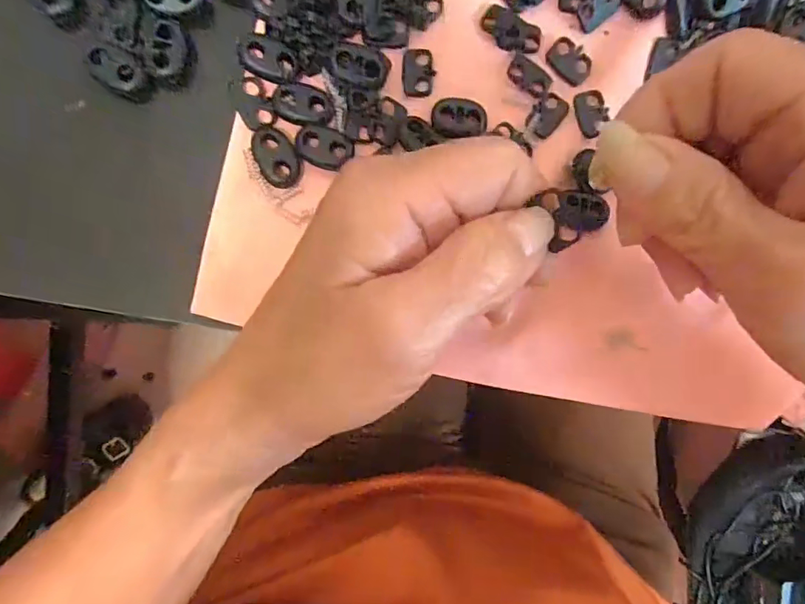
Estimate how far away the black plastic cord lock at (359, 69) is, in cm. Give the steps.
Opposite edges: (330, 58), (388, 74)
Actual span ≈ 2.3 cm
Span in the image = √((388 - 330)² + (74 - 58)²) = 60 px
Focal length ≈ 500 px
Depth = focal length × actual span / span in the image = 500 × 2.3 / 60 = 19.2 cm
